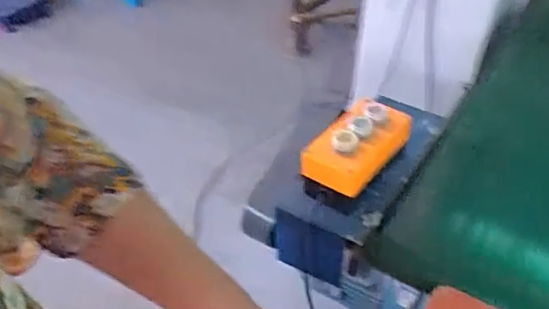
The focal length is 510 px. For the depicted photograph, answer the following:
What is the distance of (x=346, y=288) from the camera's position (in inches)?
25.00

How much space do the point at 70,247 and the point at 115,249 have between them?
0.031m

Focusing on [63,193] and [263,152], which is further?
[263,152]

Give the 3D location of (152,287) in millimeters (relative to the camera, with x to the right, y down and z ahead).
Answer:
(-87, 98, 384)

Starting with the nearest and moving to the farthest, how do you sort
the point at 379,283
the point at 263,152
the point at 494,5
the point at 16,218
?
1. the point at 16,218
2. the point at 379,283
3. the point at 494,5
4. the point at 263,152

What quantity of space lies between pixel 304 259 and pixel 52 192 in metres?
0.346

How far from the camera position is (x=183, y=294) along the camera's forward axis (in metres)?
0.380

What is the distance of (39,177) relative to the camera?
0.382m

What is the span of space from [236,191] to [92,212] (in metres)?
1.567

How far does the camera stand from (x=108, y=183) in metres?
0.396

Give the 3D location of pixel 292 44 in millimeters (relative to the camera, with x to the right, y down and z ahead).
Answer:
(90, -468, 2283)

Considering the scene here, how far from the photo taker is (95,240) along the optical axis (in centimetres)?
38.7

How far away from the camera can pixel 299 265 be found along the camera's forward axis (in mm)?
658

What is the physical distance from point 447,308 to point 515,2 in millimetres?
1014

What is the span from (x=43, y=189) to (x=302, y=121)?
134.9 cm

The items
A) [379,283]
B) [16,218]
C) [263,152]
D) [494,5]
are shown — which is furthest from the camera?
[263,152]

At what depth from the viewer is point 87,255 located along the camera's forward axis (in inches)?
15.26

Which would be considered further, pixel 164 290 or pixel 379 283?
pixel 379 283

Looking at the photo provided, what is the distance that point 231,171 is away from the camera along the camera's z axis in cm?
197.7

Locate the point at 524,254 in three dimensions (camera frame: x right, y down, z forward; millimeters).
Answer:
(946, 376, 1778)

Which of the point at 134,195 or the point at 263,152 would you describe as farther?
the point at 263,152

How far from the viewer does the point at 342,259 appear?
622mm

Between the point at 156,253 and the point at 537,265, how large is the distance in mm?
1715
